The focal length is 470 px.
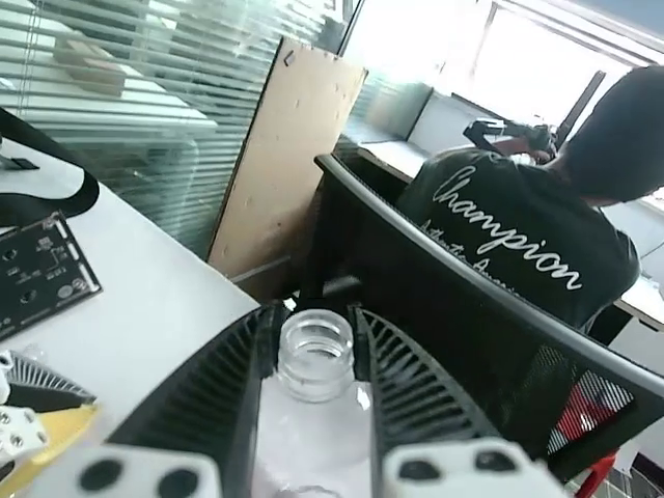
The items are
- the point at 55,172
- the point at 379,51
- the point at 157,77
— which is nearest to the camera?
the point at 55,172

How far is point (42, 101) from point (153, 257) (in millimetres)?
500

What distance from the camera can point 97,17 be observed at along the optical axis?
0.897 metres

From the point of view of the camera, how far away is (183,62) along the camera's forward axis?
111.0 centimetres

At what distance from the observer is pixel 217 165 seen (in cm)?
137.9

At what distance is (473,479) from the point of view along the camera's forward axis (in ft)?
0.236

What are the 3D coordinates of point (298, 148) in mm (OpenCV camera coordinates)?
(-84, -282, 1411)

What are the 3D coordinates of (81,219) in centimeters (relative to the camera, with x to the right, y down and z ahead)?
(-33.1, -3.2, 64.0)

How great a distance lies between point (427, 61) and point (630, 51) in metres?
0.917

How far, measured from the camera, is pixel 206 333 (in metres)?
0.530

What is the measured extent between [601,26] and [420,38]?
0.893 m

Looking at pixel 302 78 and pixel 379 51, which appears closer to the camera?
pixel 302 78

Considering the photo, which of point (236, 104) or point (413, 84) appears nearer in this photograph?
point (236, 104)

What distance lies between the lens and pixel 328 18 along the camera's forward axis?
145.7 cm

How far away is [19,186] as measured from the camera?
2.123 feet

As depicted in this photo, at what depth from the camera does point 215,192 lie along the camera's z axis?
143.4cm

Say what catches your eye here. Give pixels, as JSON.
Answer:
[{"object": "clear round bottle", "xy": [312, 361]}]

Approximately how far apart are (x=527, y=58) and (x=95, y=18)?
206.4cm
